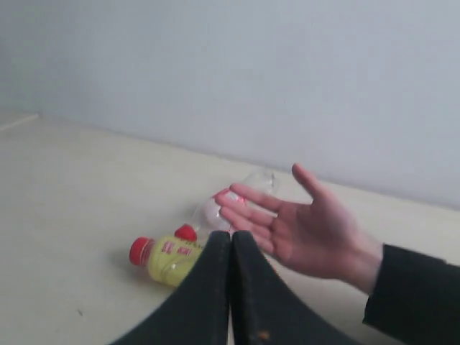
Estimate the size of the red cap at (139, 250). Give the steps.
Real span ≈ 3.9 cm
Edges: (134, 264), (145, 237)
Span in pixels = √((145 - 134)² + (264 - 237)²) = 29 px
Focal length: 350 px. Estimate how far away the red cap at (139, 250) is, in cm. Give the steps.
Depth = focal length · real span / span in pixels = 350 · 3.9 / 29 = 47.1 cm
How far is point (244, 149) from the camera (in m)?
0.834
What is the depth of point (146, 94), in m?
0.875
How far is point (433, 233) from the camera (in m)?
0.620
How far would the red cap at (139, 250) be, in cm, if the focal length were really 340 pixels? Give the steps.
Depth = focal length · real span / span in pixels = 340 · 3.9 / 29 = 45.7 cm
